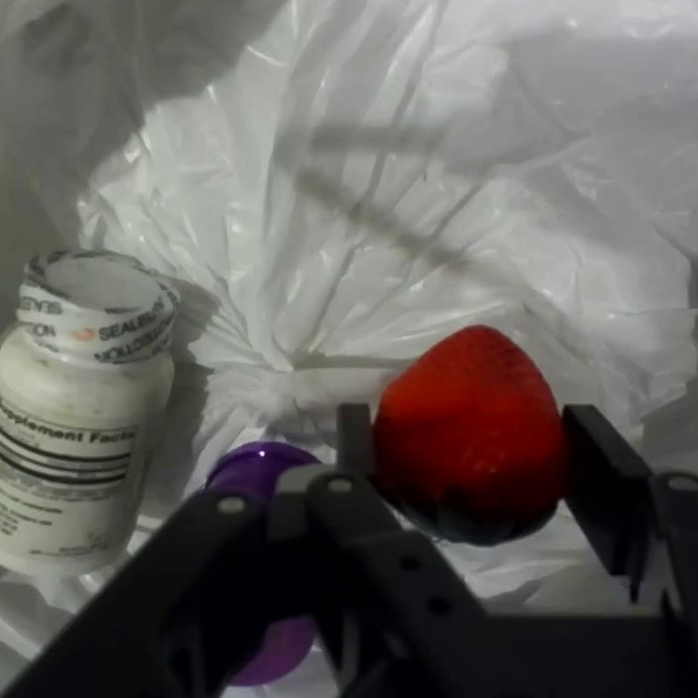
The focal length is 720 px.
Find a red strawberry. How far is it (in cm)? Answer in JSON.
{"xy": [477, 409], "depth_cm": 15.3}
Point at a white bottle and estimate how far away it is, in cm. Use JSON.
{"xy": [63, 454], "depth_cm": 18.1}
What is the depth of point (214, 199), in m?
0.195
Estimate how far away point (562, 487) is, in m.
0.156
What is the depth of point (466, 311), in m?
0.201
